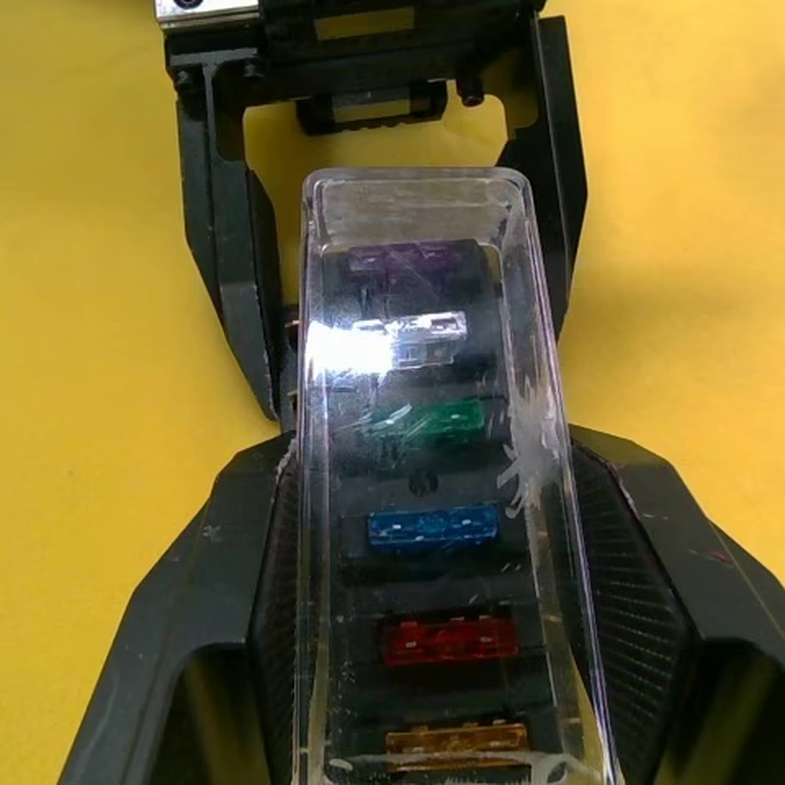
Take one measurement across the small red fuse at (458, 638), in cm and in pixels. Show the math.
True size ≈ 1.7 cm
Opposite edges: (381, 644), (515, 634)
Size in the image = sqrt((515 - 381)^2 + (644 - 634)^2) = 134 px
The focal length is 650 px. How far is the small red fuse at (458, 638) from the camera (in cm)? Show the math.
Depth = focal length * true size / size in the image = 650 * 1.7 / 134 = 8.2 cm
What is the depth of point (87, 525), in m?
0.123
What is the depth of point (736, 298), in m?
0.149
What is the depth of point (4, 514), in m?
0.123
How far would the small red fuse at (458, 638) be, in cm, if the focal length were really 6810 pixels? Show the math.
Depth = focal length * true size / size in the image = 6810 * 1.7 / 134 = 86.4 cm
